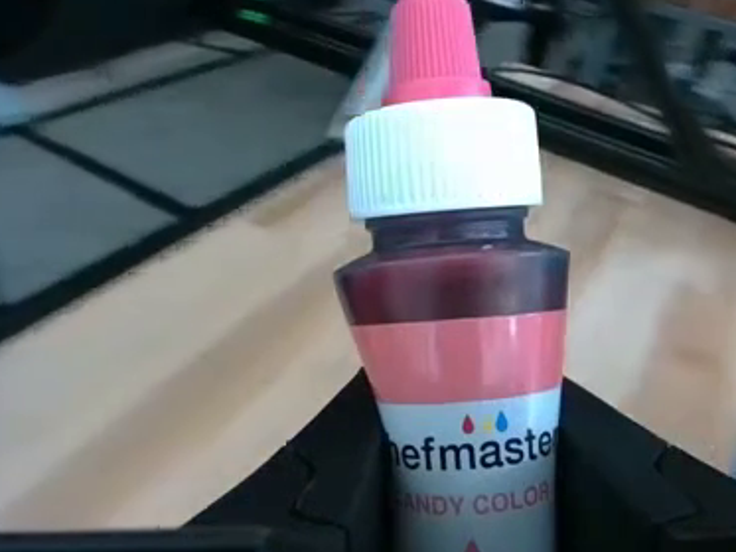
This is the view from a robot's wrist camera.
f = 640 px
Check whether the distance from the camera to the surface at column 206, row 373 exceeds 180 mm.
yes

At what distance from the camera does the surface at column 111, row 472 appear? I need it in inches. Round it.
9 in

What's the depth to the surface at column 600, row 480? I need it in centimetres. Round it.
7 cm

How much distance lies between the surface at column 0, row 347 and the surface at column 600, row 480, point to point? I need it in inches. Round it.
11 in

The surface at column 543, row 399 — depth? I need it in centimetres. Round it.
8 cm

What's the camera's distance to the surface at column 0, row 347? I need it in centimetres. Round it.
27 cm

